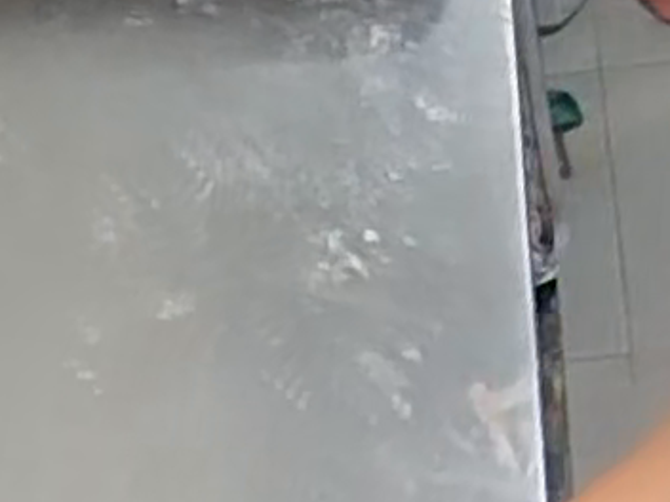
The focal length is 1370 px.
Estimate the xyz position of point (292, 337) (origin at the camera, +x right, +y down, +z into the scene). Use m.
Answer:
(-0.020, 0.042, 0.685)

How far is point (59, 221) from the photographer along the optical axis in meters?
0.750

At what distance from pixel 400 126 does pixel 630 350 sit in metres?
0.866

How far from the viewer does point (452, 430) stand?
2.097ft

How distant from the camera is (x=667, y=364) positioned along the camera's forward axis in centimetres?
152.7

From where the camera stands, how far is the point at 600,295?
155.4cm

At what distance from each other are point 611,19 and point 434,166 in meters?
1.064

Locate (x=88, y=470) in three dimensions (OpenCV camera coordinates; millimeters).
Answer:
(-112, 102, 674)

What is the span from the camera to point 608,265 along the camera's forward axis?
61.85 inches

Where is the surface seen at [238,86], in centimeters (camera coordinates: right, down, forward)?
(-5.1, -9.1, 77.9)

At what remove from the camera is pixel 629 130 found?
1.651 m

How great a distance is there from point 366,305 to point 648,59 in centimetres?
110.0

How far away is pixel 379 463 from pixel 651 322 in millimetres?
956

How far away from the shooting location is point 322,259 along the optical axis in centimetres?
70.2

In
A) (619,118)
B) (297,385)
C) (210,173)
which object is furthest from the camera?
(619,118)

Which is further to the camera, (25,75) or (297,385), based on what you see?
(25,75)

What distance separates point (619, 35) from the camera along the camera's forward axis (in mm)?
1700

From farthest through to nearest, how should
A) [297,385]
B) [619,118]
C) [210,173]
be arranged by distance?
[619,118], [210,173], [297,385]

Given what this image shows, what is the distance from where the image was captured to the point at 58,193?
756 millimetres

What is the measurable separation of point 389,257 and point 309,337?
0.057 metres

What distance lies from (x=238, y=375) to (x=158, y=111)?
6.83 inches
